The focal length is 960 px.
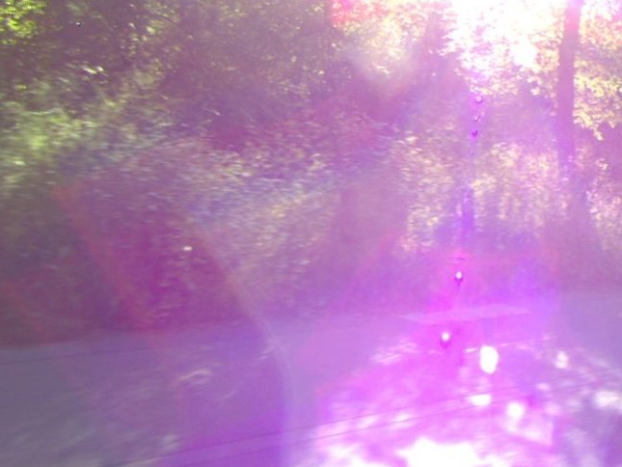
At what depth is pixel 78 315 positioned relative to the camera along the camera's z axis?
729cm

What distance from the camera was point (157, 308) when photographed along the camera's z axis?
7540 mm

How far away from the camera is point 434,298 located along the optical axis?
8728 millimetres

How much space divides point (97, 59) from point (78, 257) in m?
10.8

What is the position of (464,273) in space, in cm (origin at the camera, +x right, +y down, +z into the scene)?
(144, 36, 884)

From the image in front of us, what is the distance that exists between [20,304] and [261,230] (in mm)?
2101

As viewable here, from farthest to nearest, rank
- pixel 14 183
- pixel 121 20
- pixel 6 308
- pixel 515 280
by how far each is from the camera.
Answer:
pixel 121 20
pixel 515 280
pixel 14 183
pixel 6 308

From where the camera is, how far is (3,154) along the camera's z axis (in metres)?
7.70

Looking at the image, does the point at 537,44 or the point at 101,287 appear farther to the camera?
the point at 537,44

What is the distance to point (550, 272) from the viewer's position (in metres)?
9.26

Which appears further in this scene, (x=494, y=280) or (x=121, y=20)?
(x=121, y=20)

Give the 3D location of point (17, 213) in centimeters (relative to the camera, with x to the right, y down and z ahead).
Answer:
(-209, -16, 742)

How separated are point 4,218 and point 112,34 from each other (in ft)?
35.7

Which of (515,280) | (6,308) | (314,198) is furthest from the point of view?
(515,280)

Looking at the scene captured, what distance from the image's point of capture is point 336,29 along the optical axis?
22.5 m

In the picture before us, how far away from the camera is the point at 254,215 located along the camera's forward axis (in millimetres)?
8468

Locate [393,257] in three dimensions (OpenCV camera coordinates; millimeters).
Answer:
(751, 203, 8519)

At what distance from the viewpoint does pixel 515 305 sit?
8531mm

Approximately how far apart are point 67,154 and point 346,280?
2.46 metres

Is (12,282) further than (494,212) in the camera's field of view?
No

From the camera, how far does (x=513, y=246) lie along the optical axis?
9.24 meters

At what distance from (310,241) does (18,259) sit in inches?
94.5

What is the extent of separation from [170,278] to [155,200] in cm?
62
